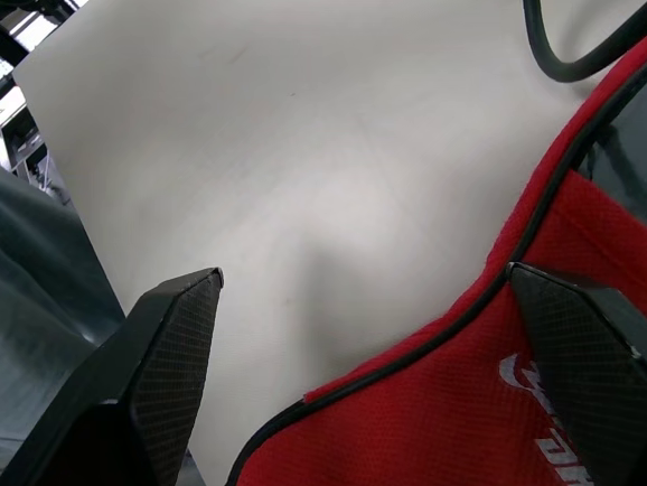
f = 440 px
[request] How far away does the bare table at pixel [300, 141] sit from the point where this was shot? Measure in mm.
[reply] about 191 mm
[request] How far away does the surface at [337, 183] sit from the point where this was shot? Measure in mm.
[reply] about 171 mm
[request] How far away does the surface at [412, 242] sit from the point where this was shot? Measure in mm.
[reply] about 144 mm
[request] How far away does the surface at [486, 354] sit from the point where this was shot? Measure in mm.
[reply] about 102 mm
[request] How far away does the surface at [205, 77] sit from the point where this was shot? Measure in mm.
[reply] about 252 mm
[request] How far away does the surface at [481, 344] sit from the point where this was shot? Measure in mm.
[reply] about 103 mm
